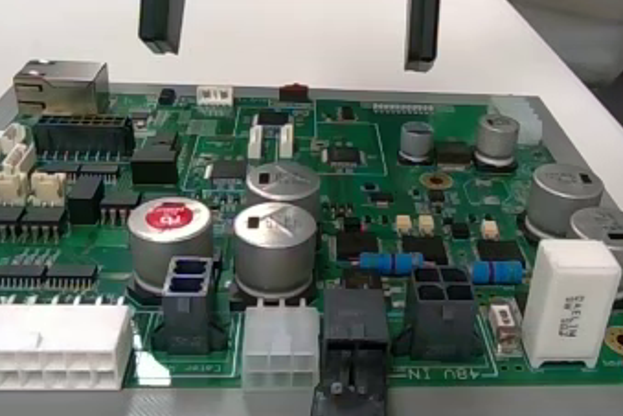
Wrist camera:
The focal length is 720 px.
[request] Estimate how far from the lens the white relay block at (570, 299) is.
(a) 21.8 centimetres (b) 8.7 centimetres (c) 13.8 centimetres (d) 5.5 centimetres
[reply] (c) 13.8 centimetres
